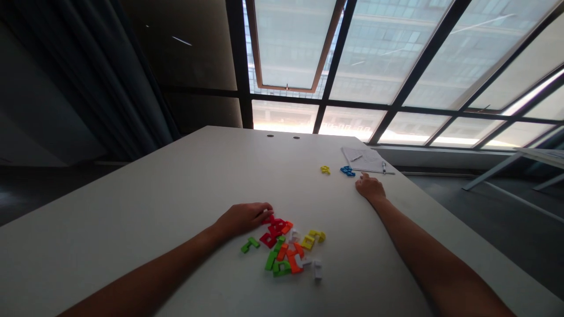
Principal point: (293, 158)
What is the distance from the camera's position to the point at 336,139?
3.523ft

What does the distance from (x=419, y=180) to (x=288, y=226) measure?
8.026 ft

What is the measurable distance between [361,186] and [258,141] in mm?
650

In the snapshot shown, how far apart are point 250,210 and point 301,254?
0.176 m

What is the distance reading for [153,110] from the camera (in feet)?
4.329

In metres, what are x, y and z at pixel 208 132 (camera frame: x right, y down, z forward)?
(-0.540, -0.220, 0.876)

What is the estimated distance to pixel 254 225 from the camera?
0.353 meters

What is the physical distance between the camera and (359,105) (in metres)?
1.515

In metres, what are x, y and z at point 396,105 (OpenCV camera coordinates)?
(1.163, -0.791, 1.547)

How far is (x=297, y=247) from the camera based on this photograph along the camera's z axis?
0.322m

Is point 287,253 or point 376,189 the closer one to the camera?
point 287,253

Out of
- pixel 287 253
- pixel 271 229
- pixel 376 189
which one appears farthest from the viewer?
pixel 376 189

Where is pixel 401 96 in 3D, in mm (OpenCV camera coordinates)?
(1179, -889, 1497)

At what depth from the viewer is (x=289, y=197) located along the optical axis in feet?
1.566

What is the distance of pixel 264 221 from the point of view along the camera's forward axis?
37.8 cm

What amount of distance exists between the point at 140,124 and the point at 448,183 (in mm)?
3772

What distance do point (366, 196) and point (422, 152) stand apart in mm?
2043

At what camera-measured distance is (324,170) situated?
640 mm

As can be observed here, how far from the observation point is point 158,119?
1380 mm

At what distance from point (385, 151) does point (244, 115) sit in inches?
69.30

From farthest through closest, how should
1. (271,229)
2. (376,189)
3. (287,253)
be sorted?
1. (376,189)
2. (271,229)
3. (287,253)

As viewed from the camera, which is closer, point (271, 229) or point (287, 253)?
point (287, 253)
